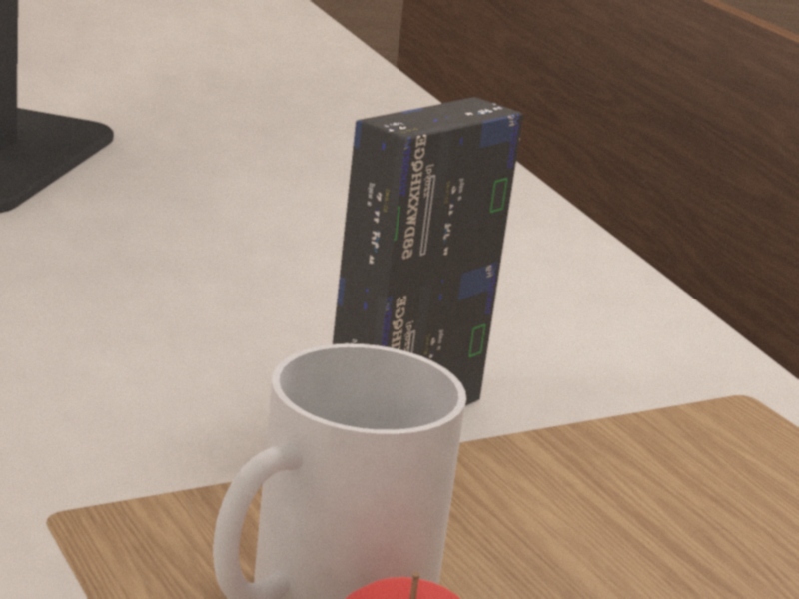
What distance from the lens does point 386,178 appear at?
0.710 m

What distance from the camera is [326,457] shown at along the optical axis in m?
0.564

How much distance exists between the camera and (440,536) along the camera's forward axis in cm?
60.2

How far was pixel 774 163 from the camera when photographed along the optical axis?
4.270 feet

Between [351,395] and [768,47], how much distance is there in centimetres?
80.1

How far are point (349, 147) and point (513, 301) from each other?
1.074 ft

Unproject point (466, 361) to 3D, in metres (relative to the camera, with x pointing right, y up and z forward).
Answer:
(0.037, -0.034, 0.803)

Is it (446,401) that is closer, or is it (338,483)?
(338,483)

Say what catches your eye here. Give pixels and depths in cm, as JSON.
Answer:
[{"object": "mug", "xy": [345, 476], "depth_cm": 56.5}]

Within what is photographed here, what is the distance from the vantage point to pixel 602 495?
2.440 feet

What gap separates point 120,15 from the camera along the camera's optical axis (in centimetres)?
159.1

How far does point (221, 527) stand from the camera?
0.555 m

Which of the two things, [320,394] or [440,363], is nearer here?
[320,394]

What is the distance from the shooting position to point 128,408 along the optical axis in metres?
0.772

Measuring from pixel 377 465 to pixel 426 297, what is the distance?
7.99 inches

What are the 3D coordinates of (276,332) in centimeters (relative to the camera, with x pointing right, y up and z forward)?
(-7.5, -2.0, 88.1)

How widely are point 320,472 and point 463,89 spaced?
1406mm
